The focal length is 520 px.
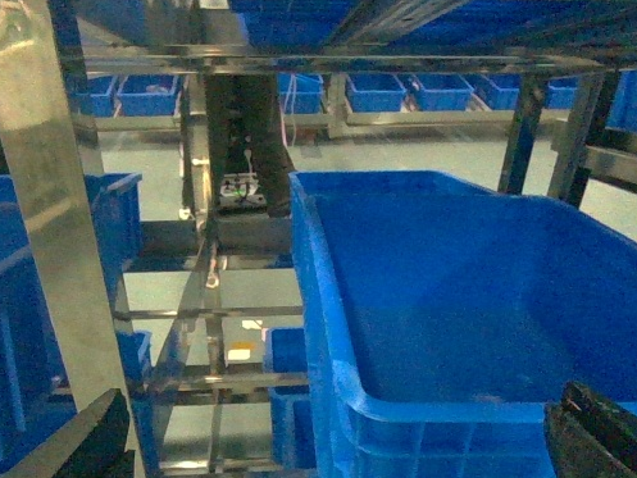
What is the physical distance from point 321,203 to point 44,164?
43.5 centimetres

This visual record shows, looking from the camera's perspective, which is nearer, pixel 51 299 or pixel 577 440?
pixel 577 440

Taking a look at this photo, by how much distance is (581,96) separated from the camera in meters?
0.994

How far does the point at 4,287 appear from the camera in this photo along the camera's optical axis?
419mm

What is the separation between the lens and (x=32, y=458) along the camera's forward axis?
0.249 feet

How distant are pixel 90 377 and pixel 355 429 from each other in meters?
0.176

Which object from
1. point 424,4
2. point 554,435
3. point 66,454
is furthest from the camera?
point 424,4

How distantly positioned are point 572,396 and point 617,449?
0.52 inches

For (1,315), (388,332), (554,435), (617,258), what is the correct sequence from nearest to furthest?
(554,435), (1,315), (617,258), (388,332)

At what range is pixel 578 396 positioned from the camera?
9.3cm

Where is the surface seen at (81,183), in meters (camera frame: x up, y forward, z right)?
(0.028, 0.265, -0.122)

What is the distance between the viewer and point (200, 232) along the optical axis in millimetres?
1046

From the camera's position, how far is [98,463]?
0.278 ft

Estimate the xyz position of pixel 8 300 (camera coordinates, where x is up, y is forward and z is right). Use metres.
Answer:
(-0.052, 0.425, -0.262)

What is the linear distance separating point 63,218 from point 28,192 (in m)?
0.021

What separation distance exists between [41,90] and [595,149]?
3.299ft

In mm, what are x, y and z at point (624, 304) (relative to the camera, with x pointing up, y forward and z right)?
(-67, 532, 310)

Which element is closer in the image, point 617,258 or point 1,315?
point 1,315

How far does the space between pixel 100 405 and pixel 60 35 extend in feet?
0.693

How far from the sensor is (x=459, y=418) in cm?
25.2

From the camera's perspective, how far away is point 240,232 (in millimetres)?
1111

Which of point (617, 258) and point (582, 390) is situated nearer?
point (582, 390)

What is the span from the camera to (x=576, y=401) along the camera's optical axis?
3.66 inches
